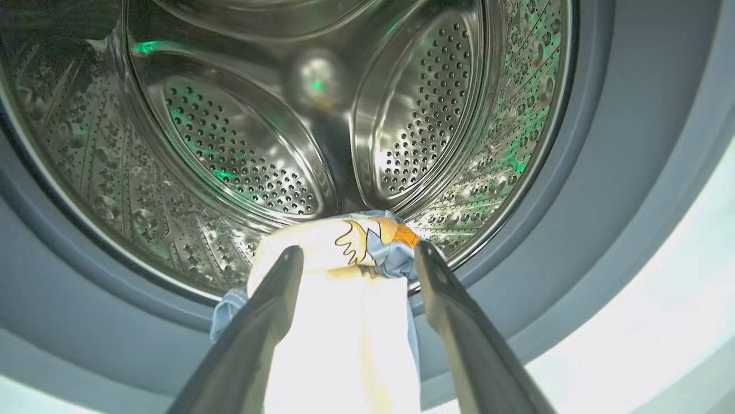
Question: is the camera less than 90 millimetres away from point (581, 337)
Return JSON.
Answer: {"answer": false}

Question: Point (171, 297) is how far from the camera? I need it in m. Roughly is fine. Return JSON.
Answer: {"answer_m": 0.21}

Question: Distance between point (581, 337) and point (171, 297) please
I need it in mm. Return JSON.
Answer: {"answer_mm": 272}

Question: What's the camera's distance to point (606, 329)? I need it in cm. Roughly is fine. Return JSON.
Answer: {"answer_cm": 15}

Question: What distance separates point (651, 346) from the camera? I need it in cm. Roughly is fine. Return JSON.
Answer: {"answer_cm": 15}

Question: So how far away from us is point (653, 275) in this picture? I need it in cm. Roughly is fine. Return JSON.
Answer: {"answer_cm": 14}

